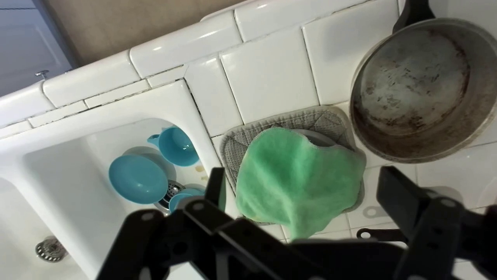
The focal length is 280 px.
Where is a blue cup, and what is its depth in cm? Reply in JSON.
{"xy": [171, 141], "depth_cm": 61.8}
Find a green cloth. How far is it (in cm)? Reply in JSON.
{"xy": [299, 179], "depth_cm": 37.3}
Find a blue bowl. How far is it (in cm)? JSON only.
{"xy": [137, 176], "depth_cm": 69.4}
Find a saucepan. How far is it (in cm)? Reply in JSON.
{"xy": [423, 99], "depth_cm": 36.5}
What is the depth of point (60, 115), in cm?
44.3
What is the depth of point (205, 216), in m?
0.11
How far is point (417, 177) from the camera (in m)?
0.42
